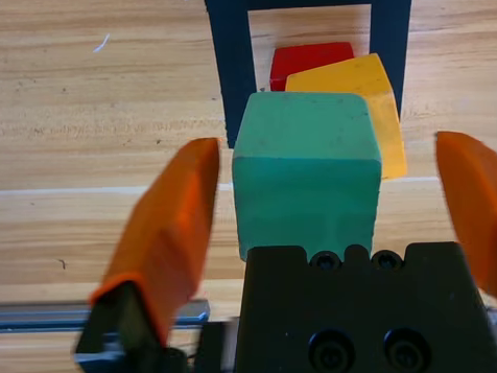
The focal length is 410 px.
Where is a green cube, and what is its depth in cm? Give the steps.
Location: (305, 171)
Endpoints: (233, 176), (381, 172)
Span in pixels = √((381 − 233)² + (176 − 172)²) = 148 px
True span ≈ 3.9 cm
Distance from the camera = focal length × true span / span in pixels = 410 × 3.9 / 148 = 10.8 cm
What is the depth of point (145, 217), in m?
0.10
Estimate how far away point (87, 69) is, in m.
0.22
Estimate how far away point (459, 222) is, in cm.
11.8
